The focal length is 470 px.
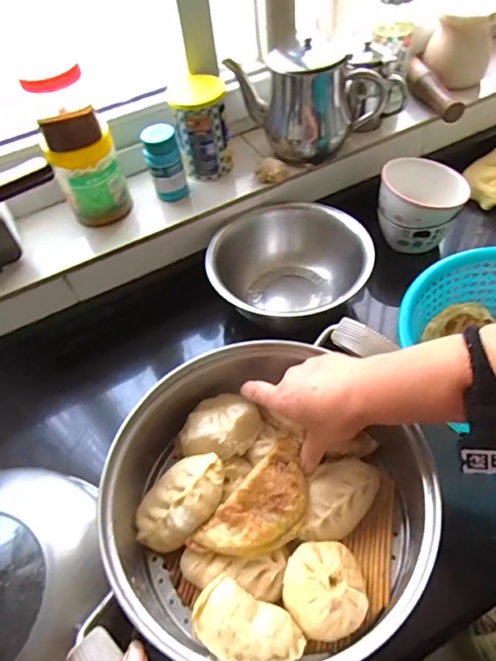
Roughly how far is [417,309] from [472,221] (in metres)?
0.29

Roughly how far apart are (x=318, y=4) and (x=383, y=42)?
0.14 meters

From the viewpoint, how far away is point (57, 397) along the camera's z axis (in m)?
0.81

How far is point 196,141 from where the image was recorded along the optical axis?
2.064 ft

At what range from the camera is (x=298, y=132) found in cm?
64.1

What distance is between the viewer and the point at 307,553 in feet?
1.43

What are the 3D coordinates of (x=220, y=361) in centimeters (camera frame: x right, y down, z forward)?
(-3.0, 3.4, 51.1)

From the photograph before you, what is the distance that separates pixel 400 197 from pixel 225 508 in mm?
459

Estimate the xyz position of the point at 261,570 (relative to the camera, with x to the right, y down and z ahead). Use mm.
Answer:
(13, 226, 442)

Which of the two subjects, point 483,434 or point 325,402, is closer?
point 483,434

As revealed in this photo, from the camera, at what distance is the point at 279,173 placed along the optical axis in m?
0.65

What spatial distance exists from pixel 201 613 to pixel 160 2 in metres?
0.69

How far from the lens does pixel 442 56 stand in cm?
73.9

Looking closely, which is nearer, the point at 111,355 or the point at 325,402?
the point at 325,402

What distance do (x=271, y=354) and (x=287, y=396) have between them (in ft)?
0.25

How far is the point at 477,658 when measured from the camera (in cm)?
96.9

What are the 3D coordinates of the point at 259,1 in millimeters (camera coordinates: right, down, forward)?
(16, -455, 646)

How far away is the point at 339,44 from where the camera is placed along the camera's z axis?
0.80 metres

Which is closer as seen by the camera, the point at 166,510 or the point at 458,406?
the point at 458,406

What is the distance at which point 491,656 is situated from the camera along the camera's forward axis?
96.3 centimetres

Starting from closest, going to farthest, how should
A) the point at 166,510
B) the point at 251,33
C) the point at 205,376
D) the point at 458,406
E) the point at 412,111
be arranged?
the point at 458,406, the point at 166,510, the point at 205,376, the point at 251,33, the point at 412,111

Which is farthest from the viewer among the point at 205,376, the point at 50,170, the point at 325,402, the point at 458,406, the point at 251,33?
the point at 251,33

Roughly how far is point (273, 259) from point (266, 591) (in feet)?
1.41
